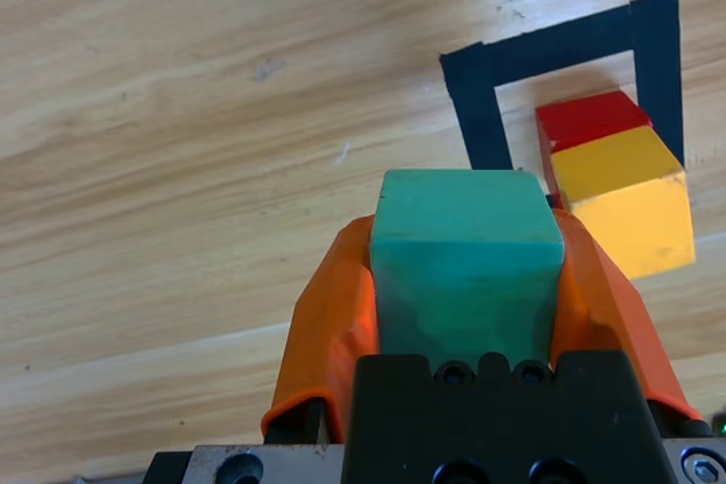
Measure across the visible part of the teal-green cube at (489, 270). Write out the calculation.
True span: about 4.1 cm
Opposite edges: (372, 270), (560, 270)
Apparent span = 560 - 372 = 188 px
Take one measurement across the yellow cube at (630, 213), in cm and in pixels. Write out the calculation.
True span: about 5.4 cm
Opposite edges: (609, 136), (648, 274)
Apparent span = sqrt((648 - 609)^2 + (274 - 136)^2) = 143 px
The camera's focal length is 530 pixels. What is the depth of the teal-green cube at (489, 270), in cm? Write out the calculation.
Distance from the camera = focal length * true span / apparent span = 530 * 4.1 / 188 = 11.6 cm
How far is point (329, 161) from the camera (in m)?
0.261
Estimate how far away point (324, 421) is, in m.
0.087
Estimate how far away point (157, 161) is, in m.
0.264
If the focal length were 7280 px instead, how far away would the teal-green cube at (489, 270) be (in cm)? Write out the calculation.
Distance from the camera = focal length * true span / apparent span = 7280 * 4.1 / 188 = 158.8 cm
